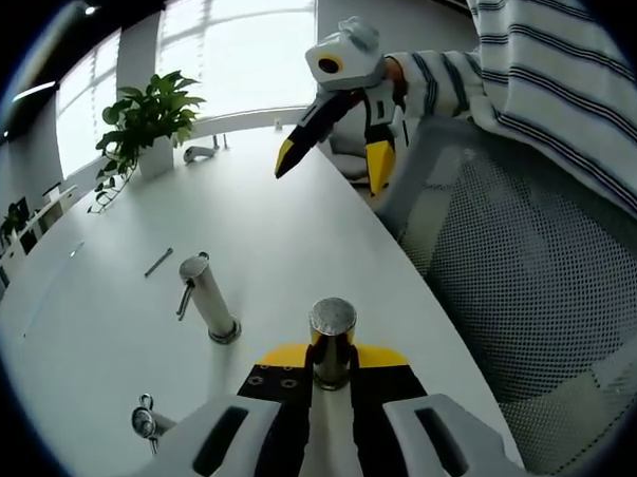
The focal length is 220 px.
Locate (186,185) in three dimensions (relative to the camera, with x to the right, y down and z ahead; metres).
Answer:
(-0.314, -0.129, 0.453)

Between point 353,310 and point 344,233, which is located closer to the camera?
point 353,310

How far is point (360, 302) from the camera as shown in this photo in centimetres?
17.2

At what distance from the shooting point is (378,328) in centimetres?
15.0

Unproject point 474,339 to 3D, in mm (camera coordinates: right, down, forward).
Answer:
(140, 90, 150)

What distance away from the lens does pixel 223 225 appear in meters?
0.282

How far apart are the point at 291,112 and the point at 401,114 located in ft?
7.174

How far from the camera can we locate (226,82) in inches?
66.96

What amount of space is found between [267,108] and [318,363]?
93.96 inches

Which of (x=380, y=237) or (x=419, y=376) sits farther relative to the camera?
(x=380, y=237)

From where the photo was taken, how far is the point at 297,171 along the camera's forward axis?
18.60 inches

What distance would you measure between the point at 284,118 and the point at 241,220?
6.974ft

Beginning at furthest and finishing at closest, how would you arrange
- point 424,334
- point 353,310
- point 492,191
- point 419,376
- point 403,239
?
point 403,239 > point 492,191 > point 424,334 > point 419,376 > point 353,310

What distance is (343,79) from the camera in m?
0.193

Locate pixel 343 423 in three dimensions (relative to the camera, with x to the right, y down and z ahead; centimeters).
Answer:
(1.3, 10.4, 9.3)

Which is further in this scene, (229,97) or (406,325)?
(229,97)

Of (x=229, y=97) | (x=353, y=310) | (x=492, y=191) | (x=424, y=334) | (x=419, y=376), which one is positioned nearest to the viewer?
(x=353, y=310)

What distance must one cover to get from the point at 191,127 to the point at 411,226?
2.747 ft

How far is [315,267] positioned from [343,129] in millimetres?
1853

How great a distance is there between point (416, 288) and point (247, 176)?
408 mm

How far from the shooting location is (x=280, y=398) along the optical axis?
6.1 centimetres

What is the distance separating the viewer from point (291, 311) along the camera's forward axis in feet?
0.544

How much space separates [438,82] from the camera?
20.4 centimetres
